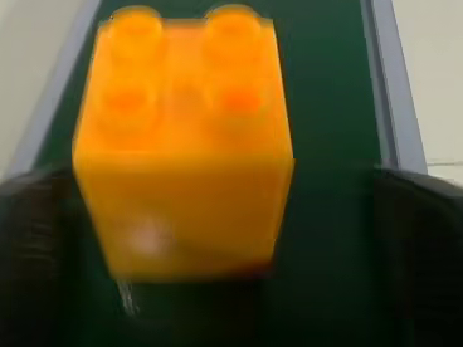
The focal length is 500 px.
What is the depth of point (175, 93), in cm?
7.9
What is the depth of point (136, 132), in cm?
7.4
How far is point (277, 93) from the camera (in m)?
0.076
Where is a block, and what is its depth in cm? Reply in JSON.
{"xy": [188, 145], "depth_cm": 7.2}
